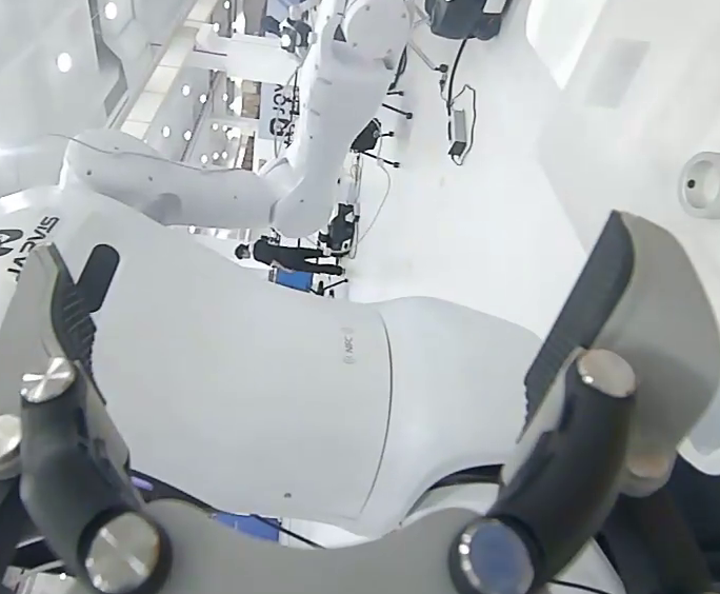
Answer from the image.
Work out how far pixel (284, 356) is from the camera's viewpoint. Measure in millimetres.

461

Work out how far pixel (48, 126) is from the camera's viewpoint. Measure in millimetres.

4273

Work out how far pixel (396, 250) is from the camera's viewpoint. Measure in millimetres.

3487

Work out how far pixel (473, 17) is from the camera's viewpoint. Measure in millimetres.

2068

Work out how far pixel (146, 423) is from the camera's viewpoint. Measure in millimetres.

393

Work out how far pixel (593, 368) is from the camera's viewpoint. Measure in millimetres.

82

